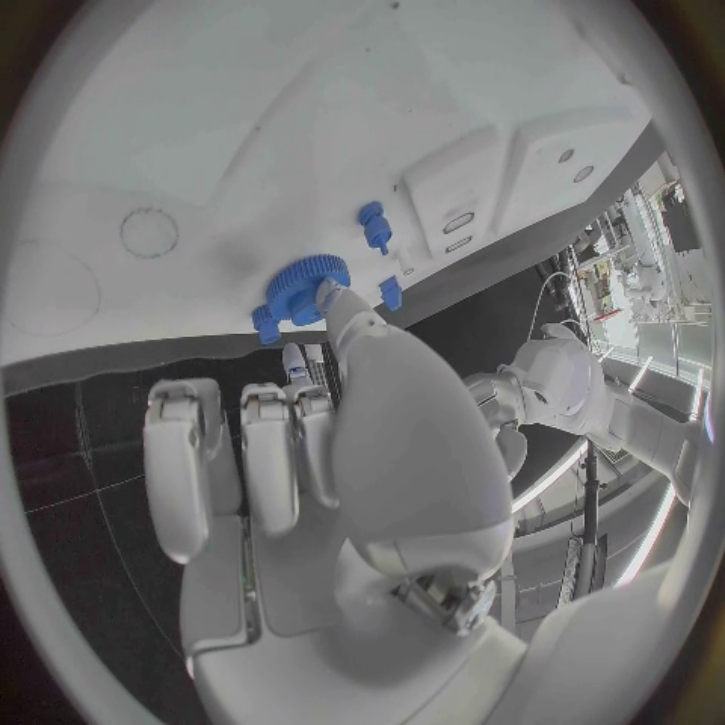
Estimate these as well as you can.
Depth to the small blue peg at (373, 227), please. Tell me briefly.
=> It's roughly 9.3 centimeters from the lens.
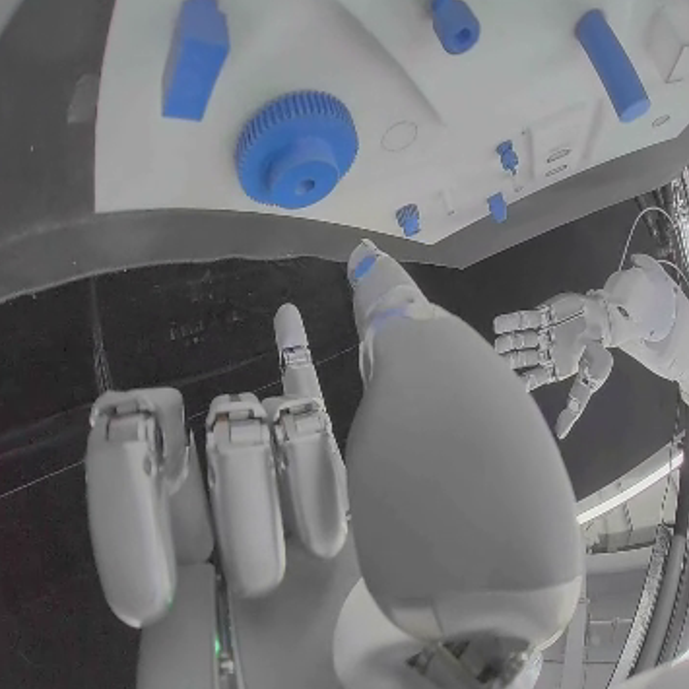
Depth to the gear at (294, 146), please. Tell me briefly.
=> It's roughly 10.2 centimeters from the lens.
